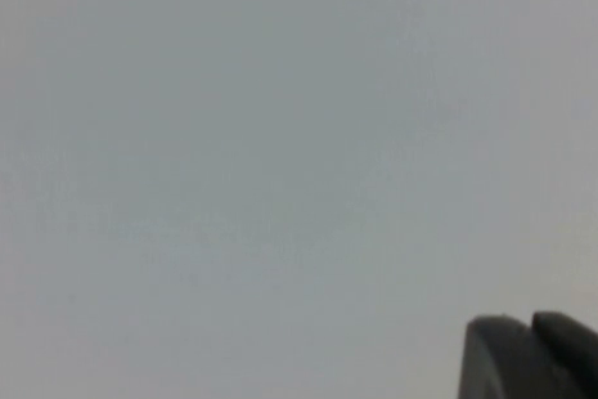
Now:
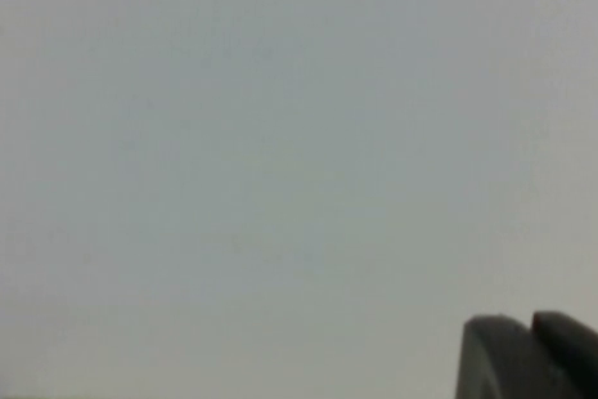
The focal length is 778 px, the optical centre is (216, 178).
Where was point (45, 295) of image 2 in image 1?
out of view
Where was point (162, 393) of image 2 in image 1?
out of view
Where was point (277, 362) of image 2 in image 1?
out of view
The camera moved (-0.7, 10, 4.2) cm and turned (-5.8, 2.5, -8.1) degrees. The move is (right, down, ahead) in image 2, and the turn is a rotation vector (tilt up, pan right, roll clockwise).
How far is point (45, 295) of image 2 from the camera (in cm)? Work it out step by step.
Match in image 1: out of view, so can't triangulate
Depth ≈ 54.9 cm
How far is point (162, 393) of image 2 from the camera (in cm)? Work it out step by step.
Match in image 1: out of view, so can't triangulate
Depth ≈ 57.5 cm
